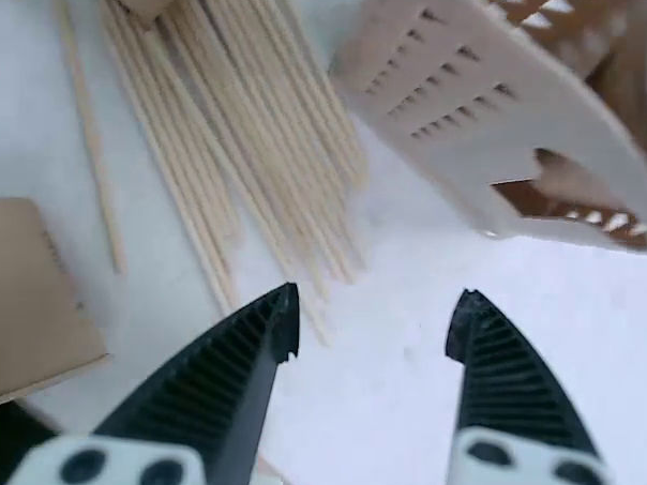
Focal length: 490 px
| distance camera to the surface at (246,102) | 11 in. |
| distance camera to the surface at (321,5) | 11 in. |
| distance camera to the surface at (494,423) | 3 in. |
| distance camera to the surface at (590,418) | 12 in. |
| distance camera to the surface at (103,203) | 10 in. |
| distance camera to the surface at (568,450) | 3 in. |
